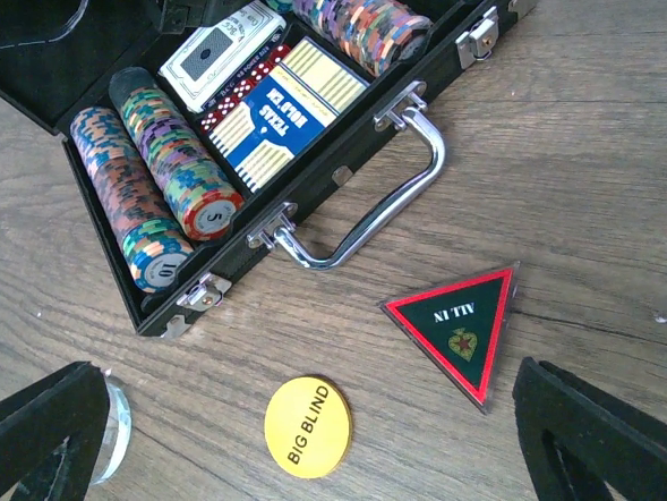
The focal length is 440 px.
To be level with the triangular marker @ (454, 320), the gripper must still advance 9.5 centimetres.
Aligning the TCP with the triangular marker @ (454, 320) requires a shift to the right.
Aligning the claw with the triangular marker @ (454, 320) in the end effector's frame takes 6.7 centimetres to the right and 5.2 centimetres down.
